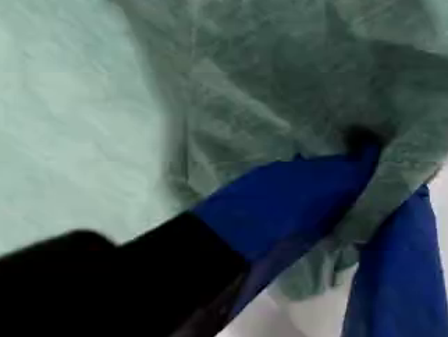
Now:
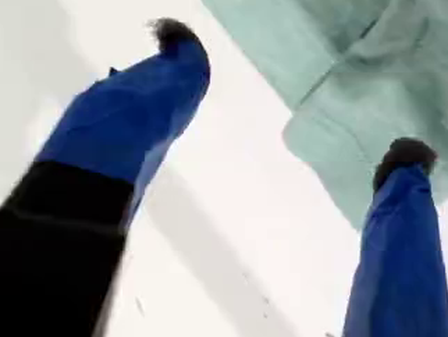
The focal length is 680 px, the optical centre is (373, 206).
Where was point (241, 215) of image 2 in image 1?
out of view
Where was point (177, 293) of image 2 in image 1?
out of view
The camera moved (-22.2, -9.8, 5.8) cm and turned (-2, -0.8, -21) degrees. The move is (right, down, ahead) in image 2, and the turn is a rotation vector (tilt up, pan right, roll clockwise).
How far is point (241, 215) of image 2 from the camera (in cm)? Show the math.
Same point in image 1: out of view, so can't triangulate
Estimated depth ≈ 25.5 cm
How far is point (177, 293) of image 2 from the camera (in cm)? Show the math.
Same point in image 1: out of view, so can't triangulate
Estimated depth ≈ 29.9 cm
